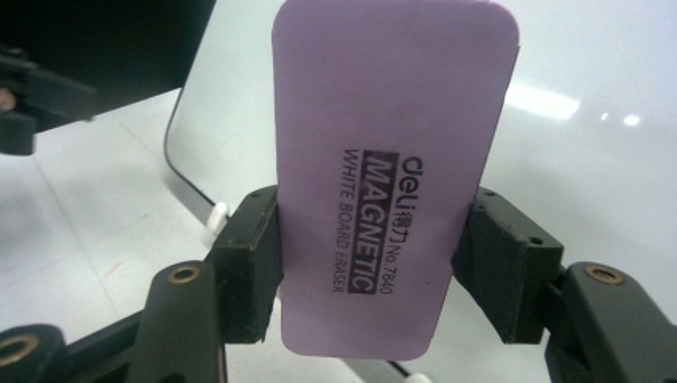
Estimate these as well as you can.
Locate the purple eraser and estimate the distance from the camera (m). (391, 160), 0.078 m
Which is nearer to the camera, would you say: the surface at (39, 257) or the surface at (530, 104)? The surface at (530, 104).
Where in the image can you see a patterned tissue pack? Not in this picture.
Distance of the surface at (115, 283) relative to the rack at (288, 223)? Not in frame.
Guess how far the surface at (574, 75) is from the lens. 0.134 m.
